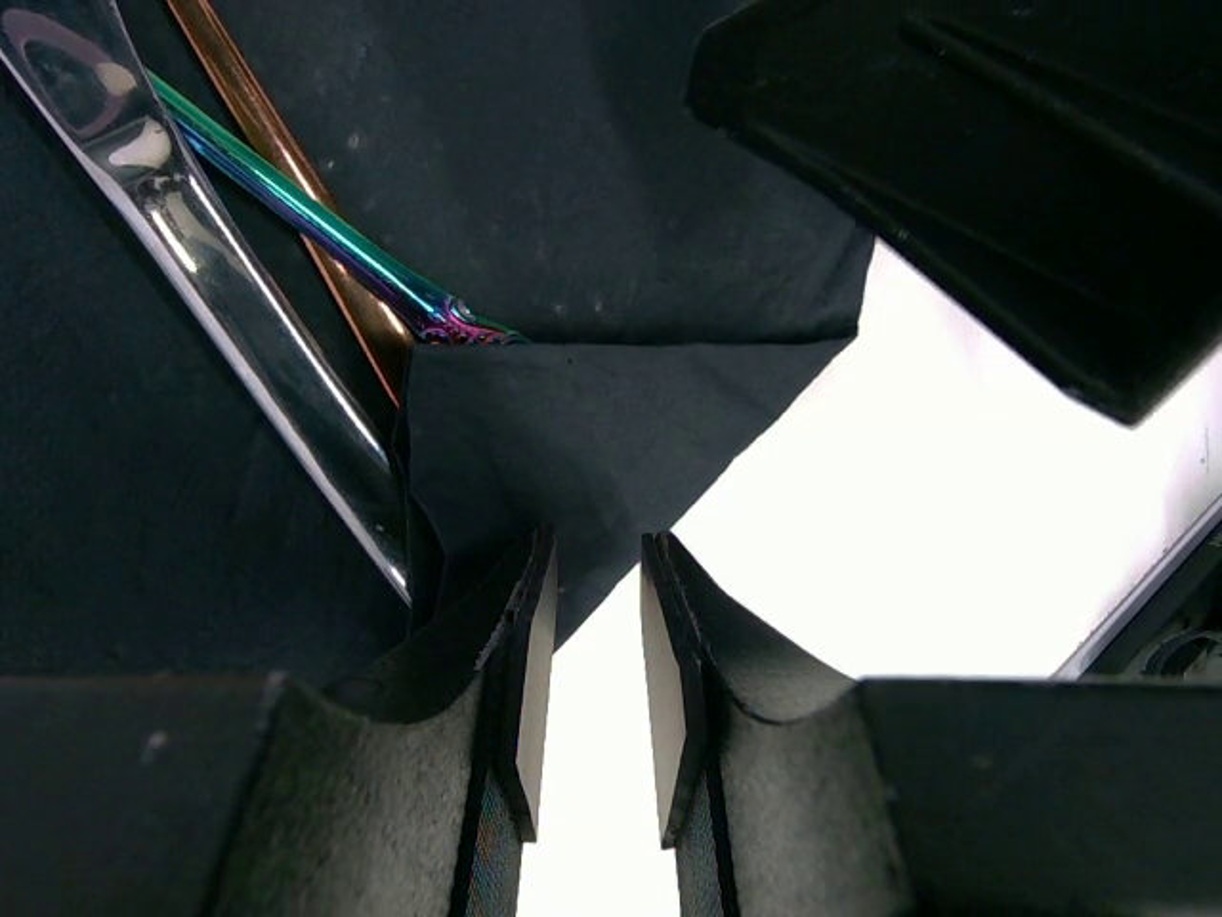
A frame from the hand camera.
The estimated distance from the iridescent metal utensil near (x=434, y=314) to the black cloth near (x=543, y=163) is 4 centimeters.
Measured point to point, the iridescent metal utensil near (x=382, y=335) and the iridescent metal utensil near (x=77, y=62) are 5 centimeters apart.
